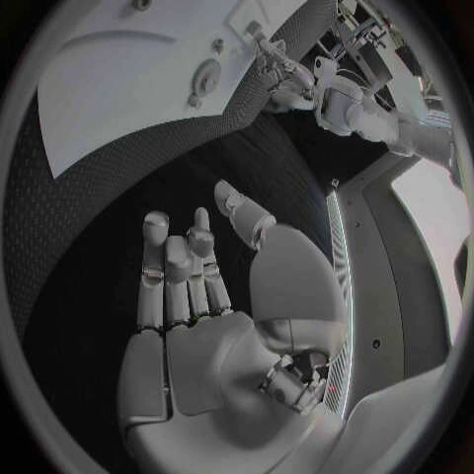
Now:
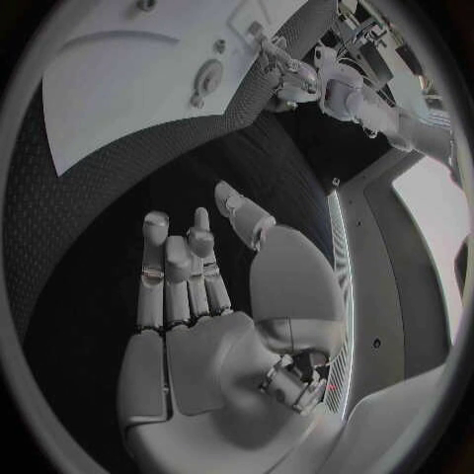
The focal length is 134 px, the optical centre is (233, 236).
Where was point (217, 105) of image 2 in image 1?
[216, 105]
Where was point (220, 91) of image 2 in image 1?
[219, 91]
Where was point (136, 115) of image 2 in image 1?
[134, 115]
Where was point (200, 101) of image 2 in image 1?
[198, 101]
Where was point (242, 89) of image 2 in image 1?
[241, 89]
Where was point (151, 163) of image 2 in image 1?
[149, 163]
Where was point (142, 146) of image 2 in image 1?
[140, 147]
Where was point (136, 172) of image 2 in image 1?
[135, 172]
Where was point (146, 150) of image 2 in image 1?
[144, 151]
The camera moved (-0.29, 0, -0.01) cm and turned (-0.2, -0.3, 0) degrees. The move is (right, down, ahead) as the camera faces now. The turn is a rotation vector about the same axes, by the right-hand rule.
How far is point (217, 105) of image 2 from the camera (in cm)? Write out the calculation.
In image 1: (216, 105)
Lens distortion: small
With the camera's turn undone = (216, 105) rotated by (0.2, 0.3, 0) degrees = (217, 104)
Shift in y = 104 - 105 = -1 px, too small to triangulate
Estimated depth ≈ 27.3 cm
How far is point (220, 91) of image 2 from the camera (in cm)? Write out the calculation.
In image 1: (219, 91)
Lens distortion: too large to triangulate
Estimated depth ≈ 23.4 cm
